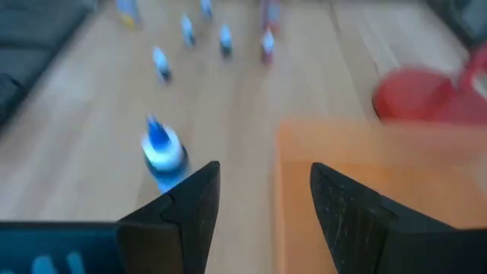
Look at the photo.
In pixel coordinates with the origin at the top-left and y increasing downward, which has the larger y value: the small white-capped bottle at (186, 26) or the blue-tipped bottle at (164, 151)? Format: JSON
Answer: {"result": "the blue-tipped bottle"}
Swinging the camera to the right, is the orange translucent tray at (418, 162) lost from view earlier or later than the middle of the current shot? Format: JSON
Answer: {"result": "later"}
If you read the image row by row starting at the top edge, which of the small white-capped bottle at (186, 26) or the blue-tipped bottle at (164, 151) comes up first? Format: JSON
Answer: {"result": "the small white-capped bottle"}
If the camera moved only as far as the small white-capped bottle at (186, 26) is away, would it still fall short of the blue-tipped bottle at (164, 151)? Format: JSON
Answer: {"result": "no"}
